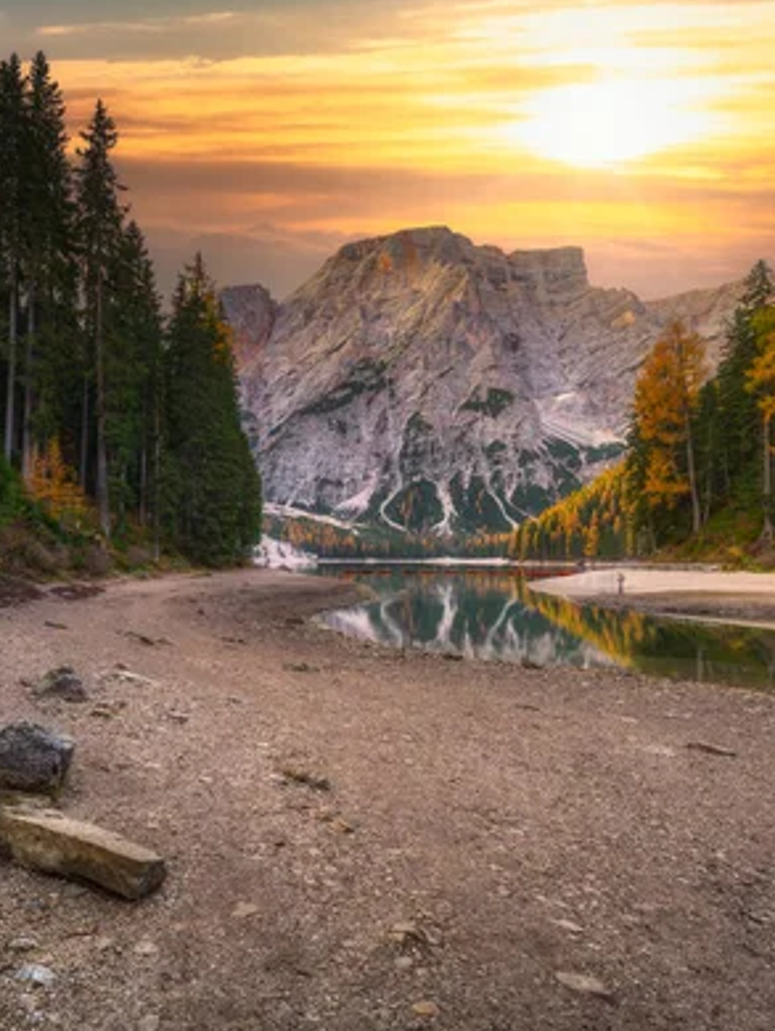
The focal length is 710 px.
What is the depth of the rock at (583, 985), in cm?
461.1
